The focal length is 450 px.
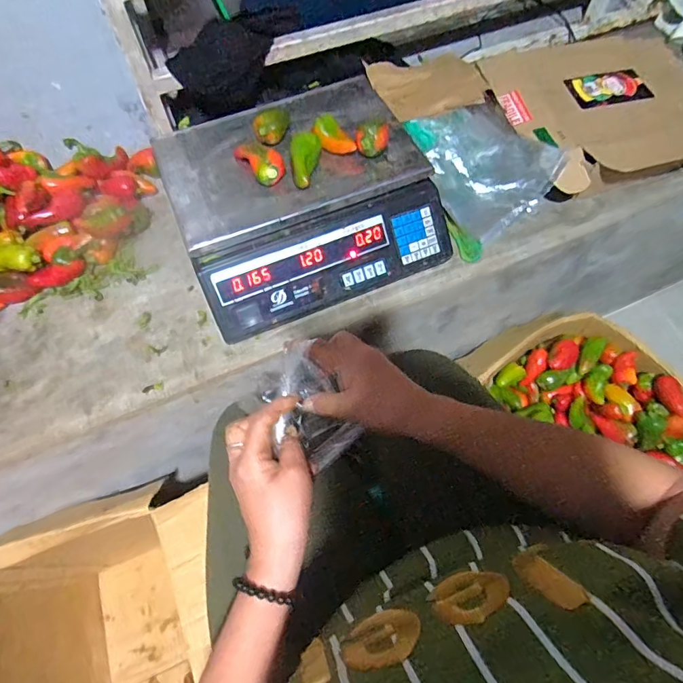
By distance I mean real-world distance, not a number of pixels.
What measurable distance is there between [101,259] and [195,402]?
0.267 metres

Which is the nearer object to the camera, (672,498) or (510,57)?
(672,498)

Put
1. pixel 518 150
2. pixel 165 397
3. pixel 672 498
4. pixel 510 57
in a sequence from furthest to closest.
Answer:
pixel 510 57 > pixel 518 150 > pixel 165 397 > pixel 672 498

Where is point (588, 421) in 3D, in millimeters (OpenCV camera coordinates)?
(417, 135, 752)

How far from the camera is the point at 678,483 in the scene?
314 millimetres

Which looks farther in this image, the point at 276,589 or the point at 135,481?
the point at 135,481

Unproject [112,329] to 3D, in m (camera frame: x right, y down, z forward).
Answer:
(-0.316, -0.016, 0.616)

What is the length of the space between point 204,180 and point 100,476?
0.465 meters

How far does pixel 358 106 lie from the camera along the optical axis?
0.654 metres

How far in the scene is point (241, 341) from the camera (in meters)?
0.596

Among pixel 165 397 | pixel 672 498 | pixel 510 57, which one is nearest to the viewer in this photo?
pixel 672 498

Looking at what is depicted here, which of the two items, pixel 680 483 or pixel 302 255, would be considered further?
pixel 302 255

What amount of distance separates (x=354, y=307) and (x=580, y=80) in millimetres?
549

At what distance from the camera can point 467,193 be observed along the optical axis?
682 millimetres

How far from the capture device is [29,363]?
59.4 cm

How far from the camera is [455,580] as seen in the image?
0.872ft

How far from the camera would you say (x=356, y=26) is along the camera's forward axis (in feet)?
2.283

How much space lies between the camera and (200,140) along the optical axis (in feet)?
2.044

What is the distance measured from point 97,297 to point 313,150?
0.370 meters

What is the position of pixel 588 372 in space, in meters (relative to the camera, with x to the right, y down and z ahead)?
(0.429, 0.054, 0.776)

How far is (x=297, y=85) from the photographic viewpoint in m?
0.754

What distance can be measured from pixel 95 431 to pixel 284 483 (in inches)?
13.91

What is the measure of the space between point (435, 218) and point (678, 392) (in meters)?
0.493
